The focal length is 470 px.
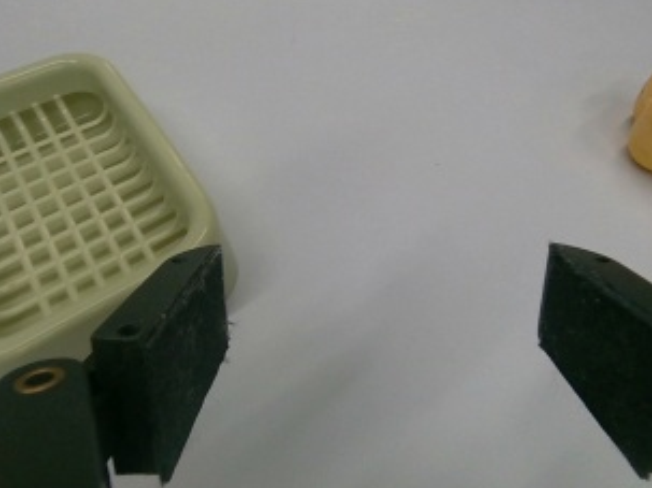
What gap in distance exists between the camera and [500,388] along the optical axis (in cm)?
15.1

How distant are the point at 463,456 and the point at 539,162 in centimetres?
13.2

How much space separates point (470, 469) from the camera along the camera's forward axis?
137mm

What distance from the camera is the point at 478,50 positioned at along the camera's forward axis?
0.820 feet

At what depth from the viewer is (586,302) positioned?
0.269ft

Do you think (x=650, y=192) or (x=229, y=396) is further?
(x=650, y=192)

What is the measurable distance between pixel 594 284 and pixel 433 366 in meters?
0.083

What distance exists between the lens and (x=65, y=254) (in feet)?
0.518

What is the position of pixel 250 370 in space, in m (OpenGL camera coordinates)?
(-0.025, -0.042, -0.154)

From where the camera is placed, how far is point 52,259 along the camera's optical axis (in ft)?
0.515

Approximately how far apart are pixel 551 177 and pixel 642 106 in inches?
2.06

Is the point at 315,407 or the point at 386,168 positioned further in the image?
the point at 386,168

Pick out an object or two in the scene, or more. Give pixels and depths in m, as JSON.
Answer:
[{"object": "tray", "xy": [41, 192], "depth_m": 0.177}]

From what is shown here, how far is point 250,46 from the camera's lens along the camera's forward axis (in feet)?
0.817

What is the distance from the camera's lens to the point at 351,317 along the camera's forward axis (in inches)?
6.47

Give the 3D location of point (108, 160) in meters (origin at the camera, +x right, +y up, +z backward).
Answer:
(-0.084, 0.033, -0.183)

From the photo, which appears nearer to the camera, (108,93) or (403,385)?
(403,385)

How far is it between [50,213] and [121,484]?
103mm
